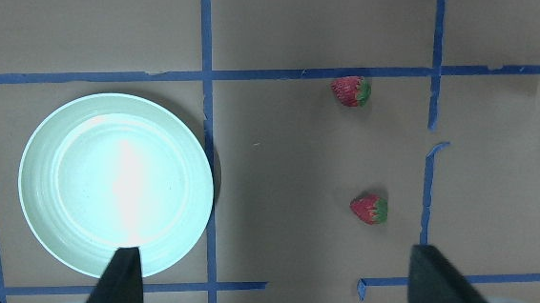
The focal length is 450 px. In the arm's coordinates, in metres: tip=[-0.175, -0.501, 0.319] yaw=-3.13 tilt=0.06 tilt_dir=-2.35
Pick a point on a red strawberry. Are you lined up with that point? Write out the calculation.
Red strawberry: at (352, 90)
Going straight down, the gripper lands at: (247, 137)
Gap right in the image ≈ 0.101 m
Gap up in the image ≈ 0.049 m
Image right, in the arm's axes = (cos(yaw), sin(yaw)) = (cos(-3.13), sin(-3.13)) = (-1.000, -0.012)
Image up, in the arm's axes = (-sin(yaw), cos(yaw)) = (0.012, -1.000)
Move = gap right · image right + gap up · image up = 0.101 · (-1.000, -0.012) + 0.049 · (0.012, -1.000) = (-0.100, -0.050) m
Target = tip + move = (-0.175, -0.501) + (-0.100, -0.050) = (-0.275, -0.551) m
Distance to move = √((-0.100)² + (-0.050)²) = 0.112 m
Lined up (within 0.02 m)? 0.112 ≥ 0.02, so no
